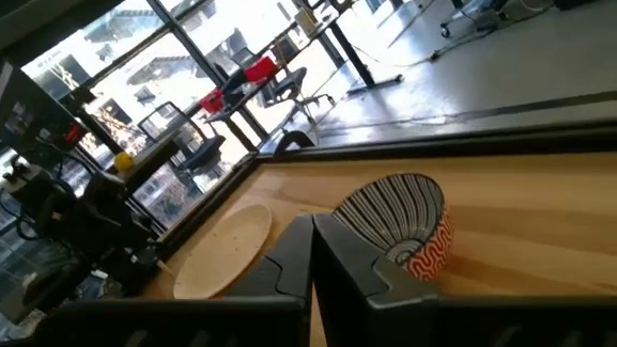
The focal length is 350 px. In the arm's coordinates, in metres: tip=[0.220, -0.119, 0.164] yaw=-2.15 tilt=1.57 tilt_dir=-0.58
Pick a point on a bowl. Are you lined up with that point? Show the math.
Bowl: pixel (397, 225)
Going straight down, the gripper lands: below the image
Offset right in the image ≈ 0.014 m
Offset up in the image ≈ 0.213 m
Image right, in the arm's axes = (cos(yaw), sin(yaw)) = (cos(-2.15), sin(-2.15)) = (-0.547, -0.837)
Image up, in the arm's axes = (-sin(yaw), cos(yaw)) = (0.837, -0.547)
Move = offset right × image right + offset up × image up = 0.014 × (-0.547, -0.837) + 0.213 × (0.837, -0.547) = (0.171, -0.128) m
Target = tip + move = (0.220, -0.119) + (0.171, -0.128) = (0.391, -0.247) m
Length of the move = √(0.171² + (-0.128)²) = 0.214 m
Lined up (within 0.02 m)? 0.214 ≥ 0.02, so no
